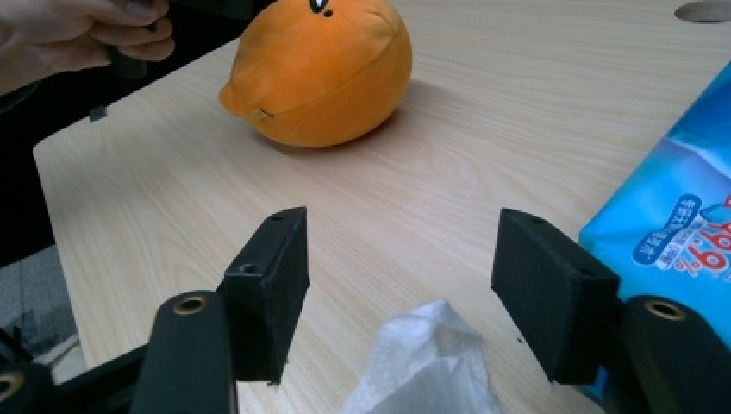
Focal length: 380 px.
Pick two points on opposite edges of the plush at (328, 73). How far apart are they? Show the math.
Actual span: about 12.9 cm
Opposite edges: (231, 73), (409, 73)
Apparent span = 409 - 231 = 178 px
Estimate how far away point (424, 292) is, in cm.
19.3
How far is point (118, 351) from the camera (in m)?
0.214
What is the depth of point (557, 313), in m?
0.074
